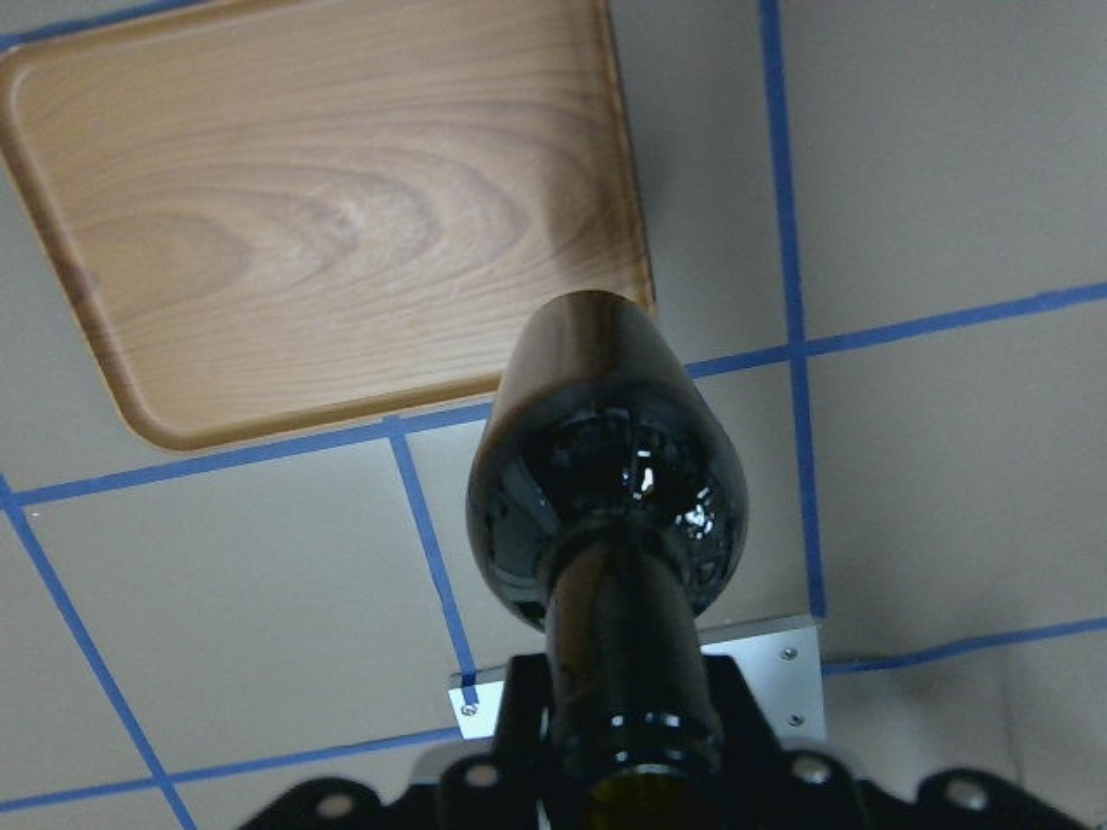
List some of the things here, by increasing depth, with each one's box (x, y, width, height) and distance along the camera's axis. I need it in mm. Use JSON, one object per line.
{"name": "brown wooden tray", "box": [0, 0, 652, 450], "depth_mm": 422}
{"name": "metal plate", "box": [448, 616, 377, 124], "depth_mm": 540}

